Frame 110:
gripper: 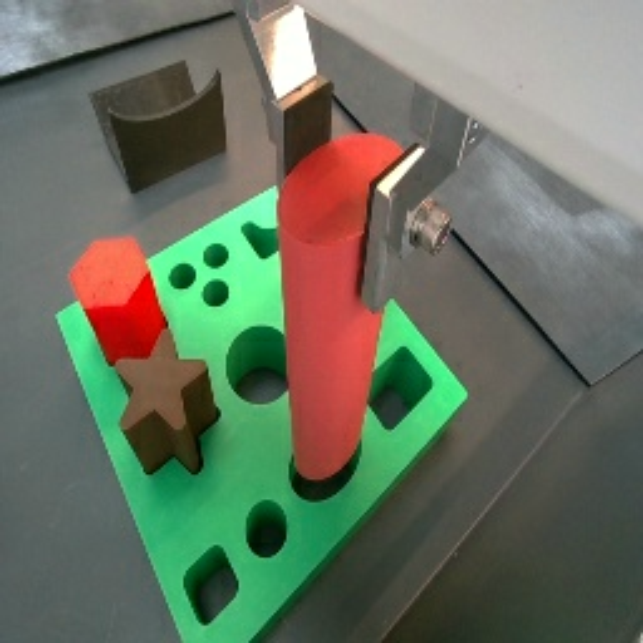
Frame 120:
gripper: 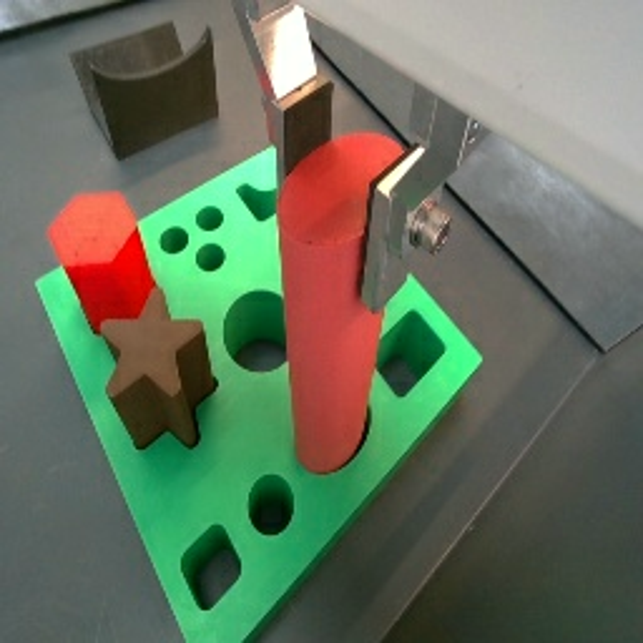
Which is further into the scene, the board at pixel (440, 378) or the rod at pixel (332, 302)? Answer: the board
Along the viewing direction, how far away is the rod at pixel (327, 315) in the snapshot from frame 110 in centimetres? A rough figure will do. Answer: 14 centimetres
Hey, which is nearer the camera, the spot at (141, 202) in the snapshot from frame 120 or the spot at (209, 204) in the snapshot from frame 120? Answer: the spot at (209, 204) in the snapshot from frame 120
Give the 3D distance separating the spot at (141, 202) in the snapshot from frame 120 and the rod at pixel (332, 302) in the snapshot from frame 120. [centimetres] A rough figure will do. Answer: 32 centimetres
